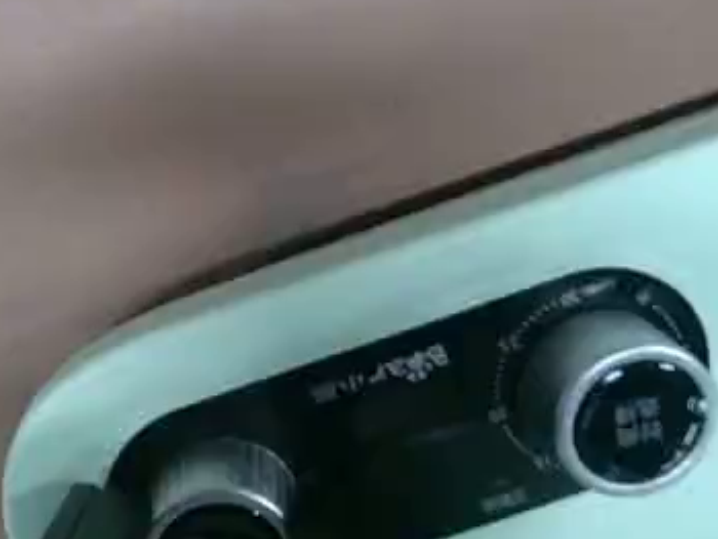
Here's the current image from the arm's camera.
Estimate depth: the black control strip located at column 411, row 437.
17.3 centimetres
Is it the case that the small silver dial located at column 220, row 521 lies farther from the camera than point column 78, row 255?
No
When you look at this photo, can you tell me which of the two, point column 448, row 306 or point column 481, row 89, is positioned farther away from the camera that took it?
Point column 481, row 89
How far do you reckon the small silver dial located at column 220, row 521 is from point column 481, row 89?
12.7 centimetres
depth of point column 35, row 308
20.8 centimetres
